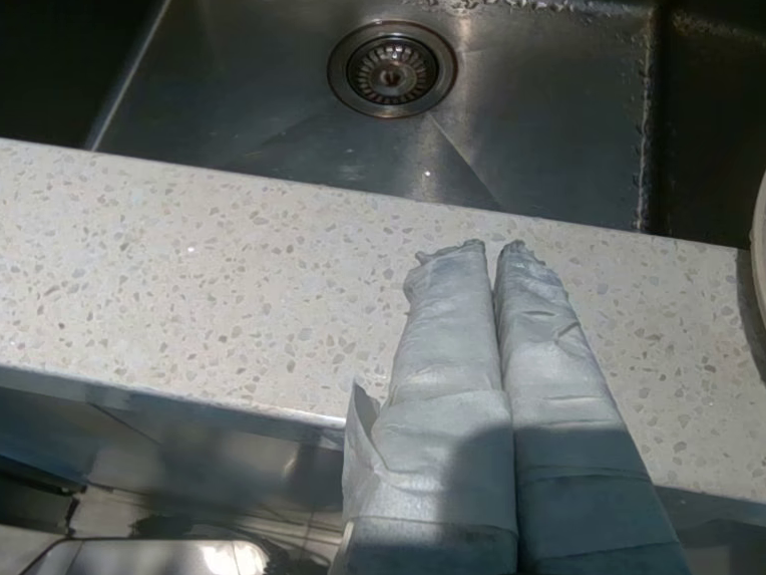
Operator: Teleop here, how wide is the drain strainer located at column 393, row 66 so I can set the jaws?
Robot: 11.7 centimeters.
